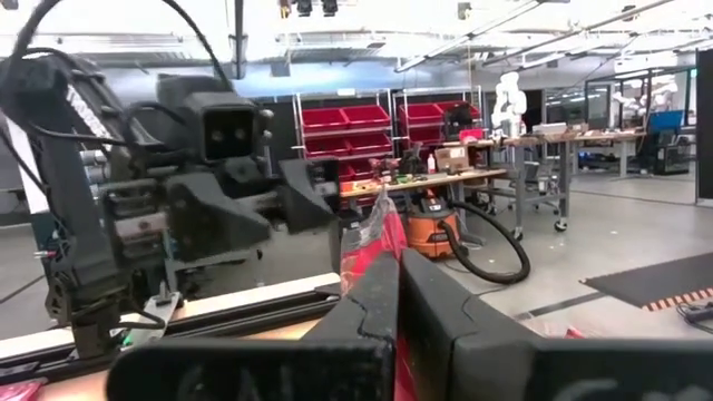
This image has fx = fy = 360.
(1) I'd like to know how much farther the spot at pixel (56,202) is than the spot at pixel (153,232) from where the camera is.
Solution: 21 cm
(2) I'd like to know how much farther the spot at pixel (632,254) is than the spot at pixel (118,157) from where the camera is.
Solution: 240 cm
(3) I'd like to know how much farther the spot at pixel (469,71) is than the spot at pixel (263,209) from where the camera is.
Solution: 479 cm
(4) the camera and the spot at pixel (477,52) more than 400 cm apart? Return a boolean.
Solution: True
(5) What's the as-the-crow-flies distance from the spot at pixel (477,52) to the spot at pixel (56,202)?
Solution: 550 cm
